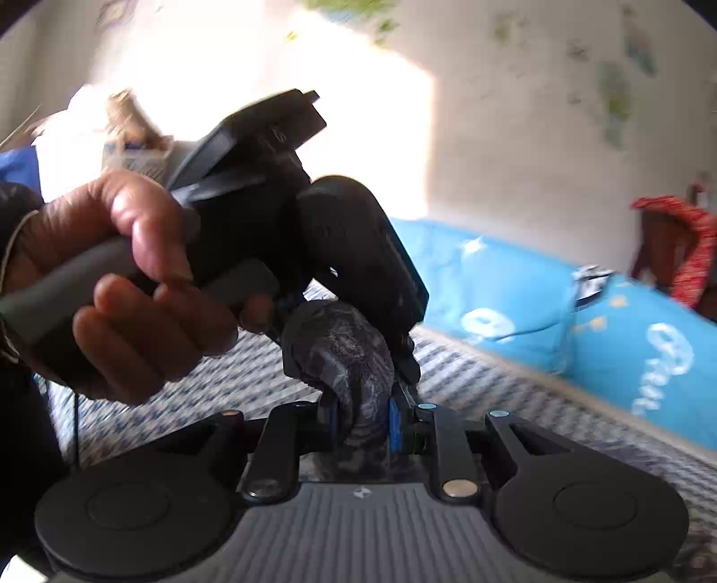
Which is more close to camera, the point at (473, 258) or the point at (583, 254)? the point at (473, 258)
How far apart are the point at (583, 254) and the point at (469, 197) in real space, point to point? 590 mm
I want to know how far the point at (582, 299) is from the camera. 398 mm
